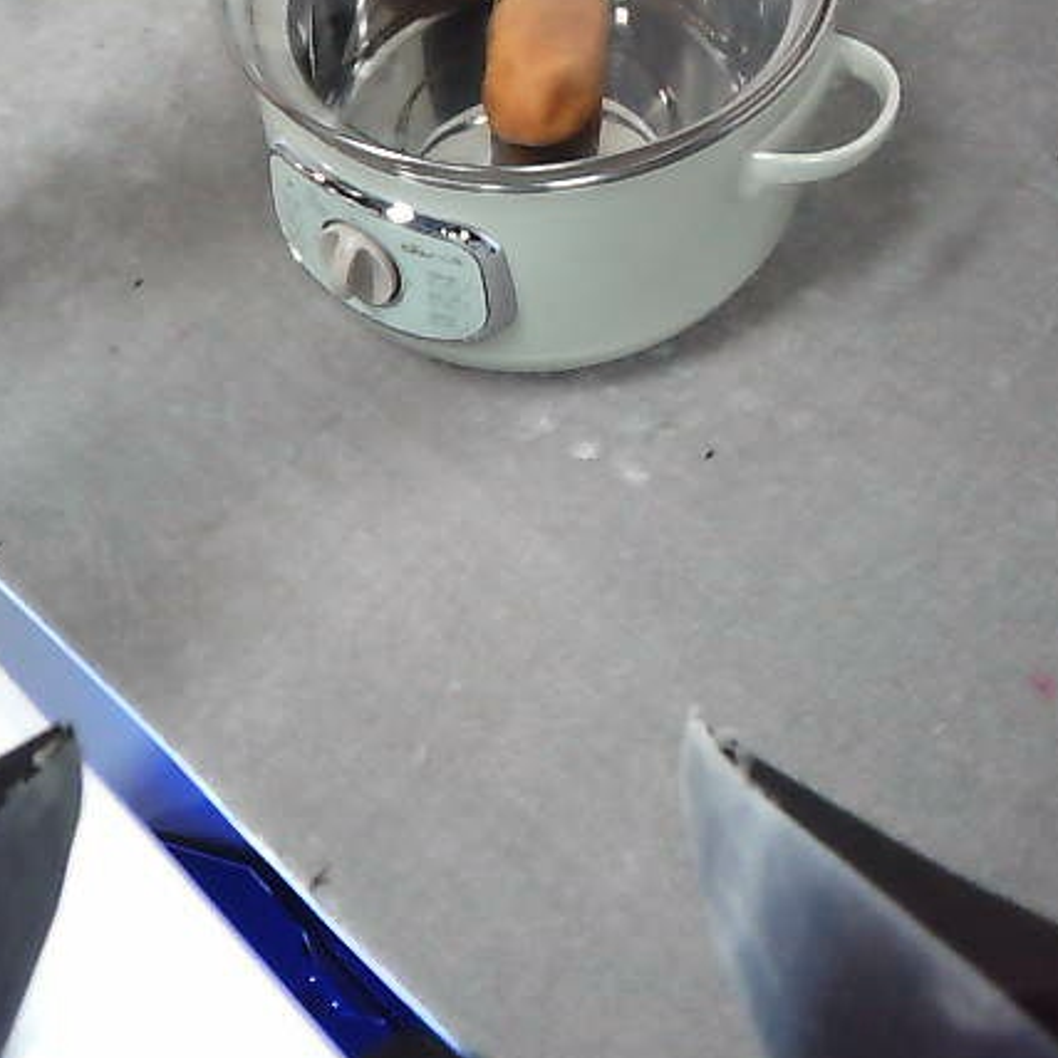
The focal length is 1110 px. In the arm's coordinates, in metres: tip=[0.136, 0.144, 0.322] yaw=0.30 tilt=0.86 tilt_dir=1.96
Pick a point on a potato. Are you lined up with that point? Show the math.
Potato: pixel (548, 48)
Where the gripper would land if lowered straight down: (472, 1005)
Error right in the image ≈ 0.042 m
Error up in the image ≈ 0.364 m
Image right, in the arm's axes = (cos(yaw), sin(yaw)) = (cos(0.30), sin(0.30)) = (0.955, 0.296)
Image up, in the arm's axes = (-sin(yaw), cos(yaw)) = (-0.296, 0.955)
Move = error right * image right + error up * image up = 0.042 * (0.955, 0.296) + 0.364 * (-0.296, 0.955) = (-0.068, 0.360) m
Goal = tip + move = (0.136, 0.144) + (-0.068, 0.360) = (0.068, 0.504) m
Distance to move = sqrt((-0.068)^2 + 0.360^2) = 0.366 m
Lined up (within 0.02 m)? 0.366 >= 0.02, so no
